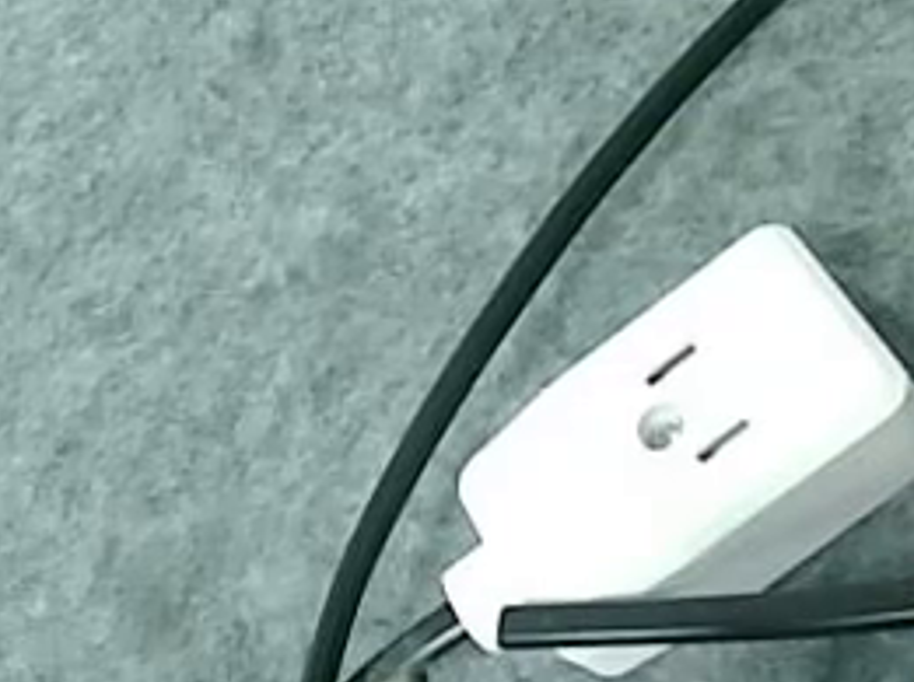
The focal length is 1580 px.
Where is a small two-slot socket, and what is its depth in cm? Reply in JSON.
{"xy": [660, 424], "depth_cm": 17.8}
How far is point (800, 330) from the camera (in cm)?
17.2
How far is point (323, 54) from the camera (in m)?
0.25
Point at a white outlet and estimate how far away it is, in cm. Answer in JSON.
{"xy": [747, 417], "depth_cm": 17.2}
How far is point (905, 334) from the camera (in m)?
0.19
